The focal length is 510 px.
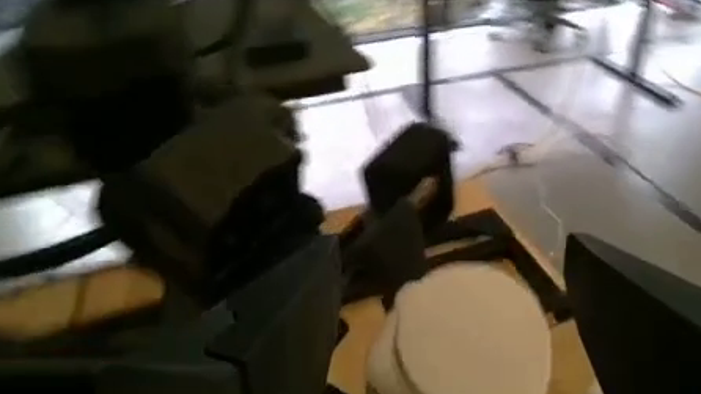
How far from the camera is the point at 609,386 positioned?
8.5cm

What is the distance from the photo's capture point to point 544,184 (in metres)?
2.17

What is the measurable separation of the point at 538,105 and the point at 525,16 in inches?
48.82

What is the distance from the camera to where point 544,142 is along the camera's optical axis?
244.8 centimetres

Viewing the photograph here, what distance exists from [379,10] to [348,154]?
160.9 cm

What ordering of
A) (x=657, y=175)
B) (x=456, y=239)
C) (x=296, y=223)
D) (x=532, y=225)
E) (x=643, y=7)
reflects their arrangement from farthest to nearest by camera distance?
(x=643, y=7) > (x=657, y=175) > (x=532, y=225) > (x=456, y=239) > (x=296, y=223)

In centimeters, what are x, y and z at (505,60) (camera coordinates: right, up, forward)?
(104.3, 92.0, 327.8)

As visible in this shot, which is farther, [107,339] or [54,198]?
[54,198]

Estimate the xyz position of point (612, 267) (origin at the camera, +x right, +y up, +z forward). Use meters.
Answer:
(0.045, -0.012, 0.083)

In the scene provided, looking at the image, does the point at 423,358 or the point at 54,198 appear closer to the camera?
the point at 423,358

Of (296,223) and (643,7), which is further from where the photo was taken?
(643,7)

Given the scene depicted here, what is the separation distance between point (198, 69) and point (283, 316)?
168mm

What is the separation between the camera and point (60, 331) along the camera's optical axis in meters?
0.64

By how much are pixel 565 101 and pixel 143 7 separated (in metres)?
2.92

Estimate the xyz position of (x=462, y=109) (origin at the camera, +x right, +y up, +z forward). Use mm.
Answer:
(636, 495, 2788)

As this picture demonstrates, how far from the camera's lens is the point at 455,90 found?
3.00 m

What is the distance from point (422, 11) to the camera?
93.16 inches

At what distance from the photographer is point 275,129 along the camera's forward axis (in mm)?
186

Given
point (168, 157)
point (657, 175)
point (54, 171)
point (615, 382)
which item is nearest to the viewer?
point (615, 382)

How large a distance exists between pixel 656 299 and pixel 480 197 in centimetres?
70.6

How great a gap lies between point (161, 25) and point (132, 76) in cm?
2.2

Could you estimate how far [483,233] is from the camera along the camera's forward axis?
68.1cm

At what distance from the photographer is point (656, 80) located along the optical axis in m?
2.86
